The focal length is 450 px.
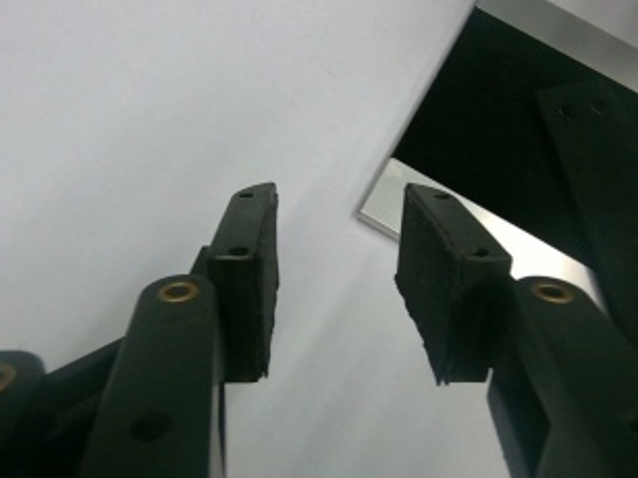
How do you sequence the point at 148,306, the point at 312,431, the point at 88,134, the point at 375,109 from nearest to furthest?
the point at 148,306
the point at 312,431
the point at 88,134
the point at 375,109

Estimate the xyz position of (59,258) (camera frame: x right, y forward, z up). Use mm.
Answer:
(-90, 155, -7)

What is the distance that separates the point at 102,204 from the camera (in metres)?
0.164

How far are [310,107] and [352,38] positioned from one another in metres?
0.044

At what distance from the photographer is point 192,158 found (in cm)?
17.6

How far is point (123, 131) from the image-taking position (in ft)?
0.575

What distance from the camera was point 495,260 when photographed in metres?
0.081

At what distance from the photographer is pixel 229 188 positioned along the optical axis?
0.174m

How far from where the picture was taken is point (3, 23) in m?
0.183

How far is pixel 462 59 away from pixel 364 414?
0.165 metres

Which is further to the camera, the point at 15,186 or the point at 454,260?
the point at 15,186

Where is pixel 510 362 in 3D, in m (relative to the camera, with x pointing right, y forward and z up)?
(0.032, 0.076, -0.021)

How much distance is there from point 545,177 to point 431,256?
0.131m

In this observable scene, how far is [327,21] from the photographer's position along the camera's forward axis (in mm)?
210

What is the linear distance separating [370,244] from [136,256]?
0.087 metres

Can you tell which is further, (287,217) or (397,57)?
(397,57)

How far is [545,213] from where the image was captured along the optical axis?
191 mm

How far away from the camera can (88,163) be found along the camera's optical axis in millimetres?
168

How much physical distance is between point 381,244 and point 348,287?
2.2 cm

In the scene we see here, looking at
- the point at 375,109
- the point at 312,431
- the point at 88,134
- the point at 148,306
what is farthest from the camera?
the point at 375,109

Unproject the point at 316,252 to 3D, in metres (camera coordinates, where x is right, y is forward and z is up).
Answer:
(-0.001, 0.171, -0.005)

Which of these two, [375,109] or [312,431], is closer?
[312,431]

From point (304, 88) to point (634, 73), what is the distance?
0.170 meters
